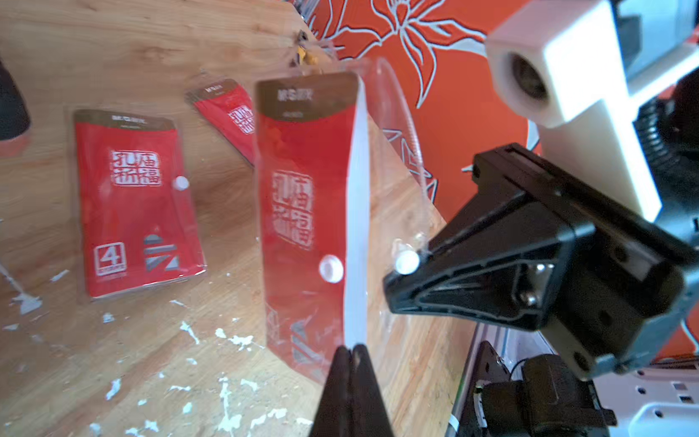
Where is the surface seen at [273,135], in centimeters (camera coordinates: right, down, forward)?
(-3.9, -4.0, 14.1)

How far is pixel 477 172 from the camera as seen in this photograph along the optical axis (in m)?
0.18

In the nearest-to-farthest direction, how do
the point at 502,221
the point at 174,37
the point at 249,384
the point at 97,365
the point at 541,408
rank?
the point at 502,221, the point at 97,365, the point at 249,384, the point at 541,408, the point at 174,37

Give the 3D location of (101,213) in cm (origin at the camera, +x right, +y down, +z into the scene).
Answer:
(-20.0, -0.5, 22.9)

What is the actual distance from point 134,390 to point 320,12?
2.426ft

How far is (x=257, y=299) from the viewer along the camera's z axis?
0.932 ft

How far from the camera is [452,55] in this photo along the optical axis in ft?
1.78

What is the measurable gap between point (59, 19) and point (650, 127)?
470 mm

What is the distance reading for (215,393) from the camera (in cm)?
23.4

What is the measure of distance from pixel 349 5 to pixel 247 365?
26.83 inches

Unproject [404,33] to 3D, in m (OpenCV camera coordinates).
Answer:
(0.116, -0.366, 0.574)

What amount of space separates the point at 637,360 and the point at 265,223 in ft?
0.59

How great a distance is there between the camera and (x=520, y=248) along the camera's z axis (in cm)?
12.3

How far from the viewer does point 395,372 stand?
349 mm

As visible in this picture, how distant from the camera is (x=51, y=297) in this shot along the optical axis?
0.651 ft

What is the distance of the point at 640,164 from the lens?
0.334 feet

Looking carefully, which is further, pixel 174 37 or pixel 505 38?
pixel 174 37

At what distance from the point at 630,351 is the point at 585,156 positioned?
3.02 inches

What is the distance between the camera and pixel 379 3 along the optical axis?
578 millimetres

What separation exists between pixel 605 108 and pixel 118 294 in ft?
1.00

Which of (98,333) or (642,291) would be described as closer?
(642,291)

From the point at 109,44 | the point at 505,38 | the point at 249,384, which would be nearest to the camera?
the point at 505,38

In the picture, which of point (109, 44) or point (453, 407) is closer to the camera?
point (109, 44)
